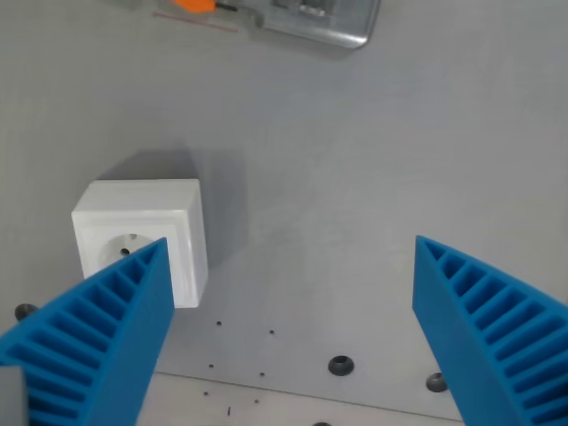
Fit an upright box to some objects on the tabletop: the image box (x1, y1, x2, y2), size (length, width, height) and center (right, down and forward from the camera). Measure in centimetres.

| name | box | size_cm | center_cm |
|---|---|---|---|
| white power socket | [72, 179, 208, 308] | [6.5, 6.1, 4.8] | [-7.8, 1.5, 35.6] |

